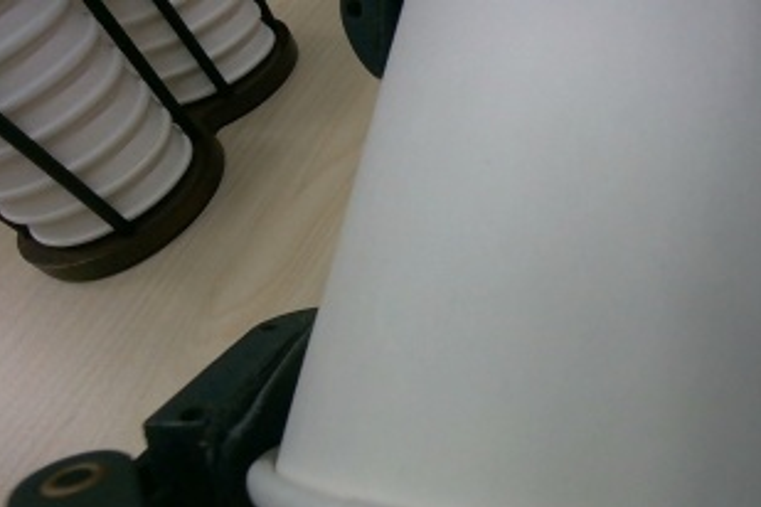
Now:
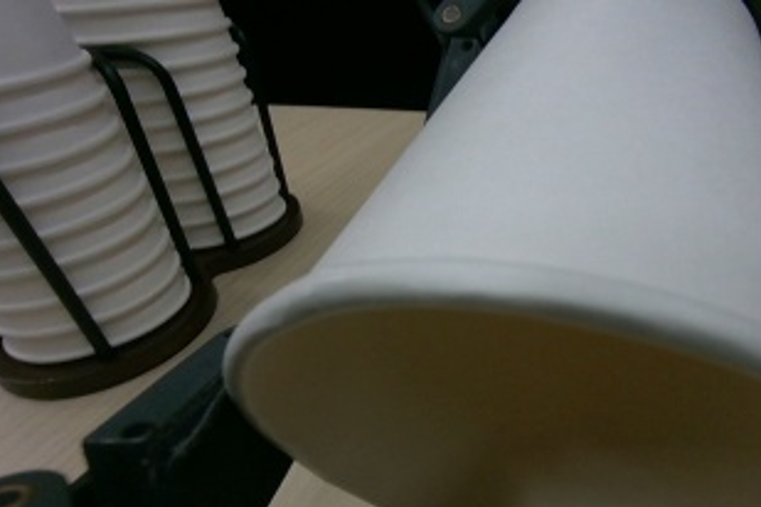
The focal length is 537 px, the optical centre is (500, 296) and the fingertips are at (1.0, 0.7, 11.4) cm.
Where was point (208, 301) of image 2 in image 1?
[213, 158]
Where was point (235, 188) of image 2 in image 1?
[207, 22]
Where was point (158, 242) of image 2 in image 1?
[138, 98]
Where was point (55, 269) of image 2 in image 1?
[34, 147]
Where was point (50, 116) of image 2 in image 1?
out of view
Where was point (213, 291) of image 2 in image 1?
[217, 147]
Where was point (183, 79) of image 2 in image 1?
out of view
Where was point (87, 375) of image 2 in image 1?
[115, 252]
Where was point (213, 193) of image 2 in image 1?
[185, 33]
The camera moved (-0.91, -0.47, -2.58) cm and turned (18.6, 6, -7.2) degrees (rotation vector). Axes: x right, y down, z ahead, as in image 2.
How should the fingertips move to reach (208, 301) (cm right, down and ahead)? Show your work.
Match in image 1: (213, 158)
Lens distortion: small
Without the rotation = (213, 158) rotated by (-18.6, -6, 7.2) degrees = (159, 293)
Shift in x = 159 − 208 = -49 px
Pixels from centre = 159 − 500 = -341 px
Depth = (focal length × move right − pixels from centre × move ahead) / shift = (537 × (-0.91) − (-341) × (-2.58)) / (-49) = (-488.67 − 879.78) / (-49) = -1368.45 / (-49) = 27.9 cm
Right of the camera ≈ -15.3 cm
Down from the camera ≈ 0.3 cm
Offset = (right, down, depth) − fingertips = (-15.3, 0.3, 27.9) − (1.0, 0.7, 11.4) = (-16.3, -0.4, 16.5) cm
If I closed now, would that point be between the fingertips? no
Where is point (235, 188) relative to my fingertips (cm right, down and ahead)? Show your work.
Match in image 1: (207, 22)
Lens distortion: small
Without the rotation = (207, 22) rotated by (-18.6, -6, 7.2) degrees = (193, 172)
Shift in x = 193 − 235 = -42 px
Pixels from centre = 193 − 500 = -307 px
Depth = (focal length × move right − pixels from centre × move ahead) / shift = (537 × (-0.91) − (-307) × (-2.58)) / (-42) = (-488.67 − 792.06) / (-42) = -1280.73 / (-42) = 30.5 cm
Right of the camera ≈ -15.2 cm
Down from the camera ≈ -6.2 cm
Offset = (right, down, depth) − fingertips = (-15.2, -6.2, 30.5) − (1.0, 0.7, 11.4) = (-16.2, -6.9, 19.1) cm
If I closed now, would that point be between the fingertips? no
